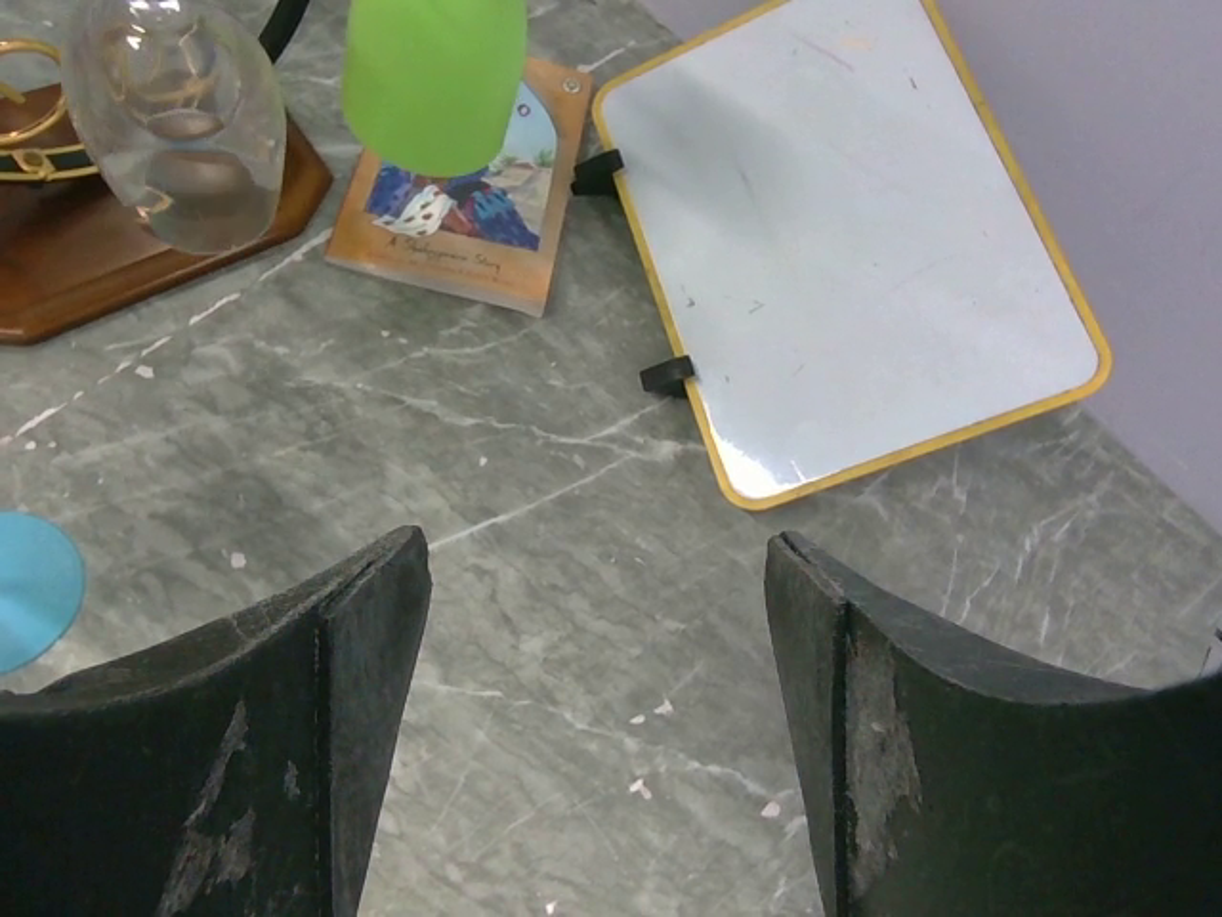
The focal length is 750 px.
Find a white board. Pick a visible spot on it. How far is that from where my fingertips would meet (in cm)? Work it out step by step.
Where the fingertips would meet: at (609, 538), depth ≈ 14.9 cm
White board: at (871, 304), depth ≈ 41.8 cm
Forward = object depth - fingertip depth = 41.8 - 14.9 = 26.9 cm
Right of the fingertips ≈ 14.0 cm
Down from the fingertips ≈ -9.9 cm
Straight-line distance = sqrt(forward^2 + right^2 + down^2) = sqrt(26.9^2 + 14.0^2 + (-9.9)^2) = 31.9 cm
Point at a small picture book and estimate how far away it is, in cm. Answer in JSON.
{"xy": [478, 237], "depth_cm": 45.4}
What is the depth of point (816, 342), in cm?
42.3
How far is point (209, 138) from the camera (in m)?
0.248
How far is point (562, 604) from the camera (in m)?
0.400
